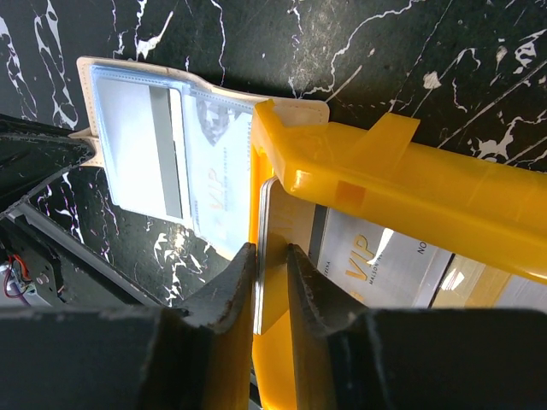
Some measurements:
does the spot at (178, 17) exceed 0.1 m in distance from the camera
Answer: Yes
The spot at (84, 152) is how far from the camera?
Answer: 21.9 cm or so.
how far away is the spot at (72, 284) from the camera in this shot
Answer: About 37.6 cm from the camera.
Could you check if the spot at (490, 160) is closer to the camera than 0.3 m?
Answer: Yes
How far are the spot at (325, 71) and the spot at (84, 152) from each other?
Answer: ~16.6 cm
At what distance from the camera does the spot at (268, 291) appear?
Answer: Depth: 13.9 cm.
